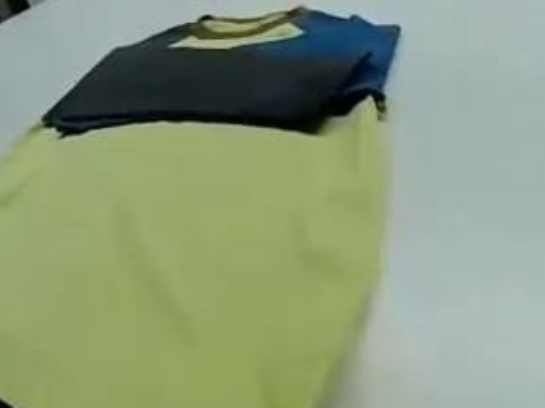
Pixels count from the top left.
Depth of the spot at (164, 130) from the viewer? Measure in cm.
around 27.3 cm
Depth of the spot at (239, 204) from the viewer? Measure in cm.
around 19.0 cm
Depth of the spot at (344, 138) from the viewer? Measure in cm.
around 22.6 cm
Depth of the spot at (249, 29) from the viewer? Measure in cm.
around 39.5 cm
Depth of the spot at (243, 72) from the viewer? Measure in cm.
around 31.7 cm
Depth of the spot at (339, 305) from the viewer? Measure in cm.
around 14.3 cm
